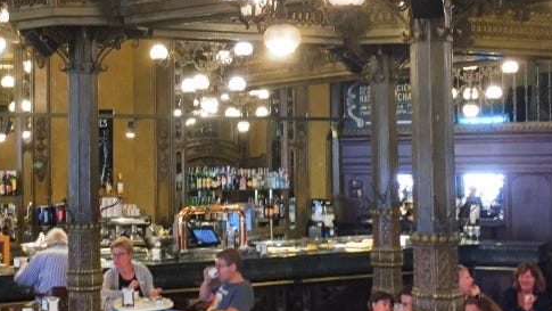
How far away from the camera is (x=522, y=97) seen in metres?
16.2

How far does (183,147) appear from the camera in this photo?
16563mm

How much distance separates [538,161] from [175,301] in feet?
23.0

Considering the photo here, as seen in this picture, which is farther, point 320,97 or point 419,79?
point 320,97

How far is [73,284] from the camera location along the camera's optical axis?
25.6ft

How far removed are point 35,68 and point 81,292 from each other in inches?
291

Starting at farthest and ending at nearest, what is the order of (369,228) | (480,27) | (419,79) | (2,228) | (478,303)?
(369,228) > (2,228) > (480,27) > (478,303) > (419,79)

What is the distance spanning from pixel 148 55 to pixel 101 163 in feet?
5.80

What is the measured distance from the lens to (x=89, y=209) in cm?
777

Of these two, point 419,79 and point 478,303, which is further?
point 478,303

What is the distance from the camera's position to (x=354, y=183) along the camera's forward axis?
18.1 meters

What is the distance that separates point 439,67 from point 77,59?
9.14 feet

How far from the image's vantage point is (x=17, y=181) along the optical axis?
47.2 feet

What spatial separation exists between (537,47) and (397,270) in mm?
2517

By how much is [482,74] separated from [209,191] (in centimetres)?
437

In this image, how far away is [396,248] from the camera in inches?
418

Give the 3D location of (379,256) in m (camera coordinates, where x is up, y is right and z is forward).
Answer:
(-0.95, 0.97, 10.61)

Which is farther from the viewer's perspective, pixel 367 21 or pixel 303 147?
pixel 303 147

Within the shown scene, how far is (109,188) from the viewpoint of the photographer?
15.4 m

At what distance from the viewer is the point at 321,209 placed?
15868 mm

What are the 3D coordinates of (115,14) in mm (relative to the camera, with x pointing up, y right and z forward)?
(955, -1085, 7377)

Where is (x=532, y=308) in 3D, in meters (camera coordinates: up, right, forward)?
(-1.19, 2.00, 9.00)

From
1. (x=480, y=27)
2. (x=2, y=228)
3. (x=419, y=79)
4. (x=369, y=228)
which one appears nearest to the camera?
(x=419, y=79)
